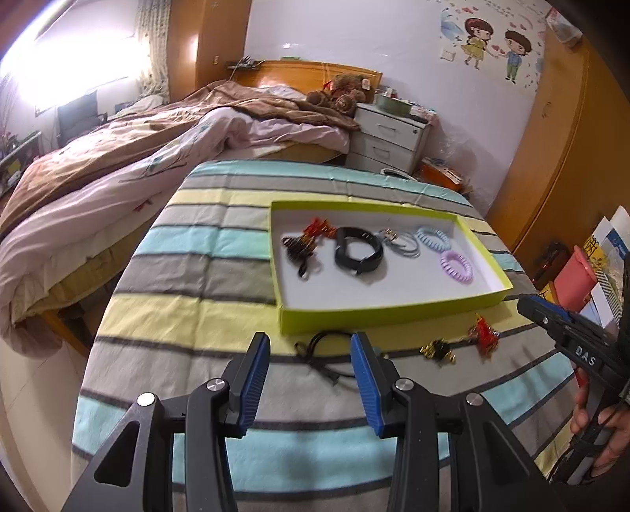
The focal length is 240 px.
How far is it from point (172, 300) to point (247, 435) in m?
0.12

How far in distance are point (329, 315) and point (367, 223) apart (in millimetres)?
172

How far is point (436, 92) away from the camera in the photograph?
1123mm

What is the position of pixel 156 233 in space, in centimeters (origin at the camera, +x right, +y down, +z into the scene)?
(-18.3, -5.0, 23.9)

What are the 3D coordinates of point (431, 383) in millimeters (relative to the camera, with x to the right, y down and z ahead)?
(100, 90, 170)

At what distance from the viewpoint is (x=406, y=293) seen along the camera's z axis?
0.23m

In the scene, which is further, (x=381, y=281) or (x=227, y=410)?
(x=381, y=281)

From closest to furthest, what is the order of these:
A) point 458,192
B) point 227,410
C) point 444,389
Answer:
point 227,410 < point 444,389 < point 458,192

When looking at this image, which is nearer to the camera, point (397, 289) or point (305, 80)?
point (397, 289)

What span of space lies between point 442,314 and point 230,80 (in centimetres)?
258.6

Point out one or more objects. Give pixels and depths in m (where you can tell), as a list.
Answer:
- red knot charm (317, 227): 0.267 m
- wooden wardrobe (571, 158)
- black band (358, 250)
- grey cord ring (402, 240)
- beaded bracelet (296, 247)
- blue coil tie (433, 236)

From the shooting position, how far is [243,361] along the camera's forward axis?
0.299 feet

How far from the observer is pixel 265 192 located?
13.23 inches

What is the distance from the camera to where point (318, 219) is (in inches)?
10.66

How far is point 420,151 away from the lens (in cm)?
121.6

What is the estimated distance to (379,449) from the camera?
13.0 cm

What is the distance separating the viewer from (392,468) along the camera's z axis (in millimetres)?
120

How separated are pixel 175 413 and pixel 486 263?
35.5 cm
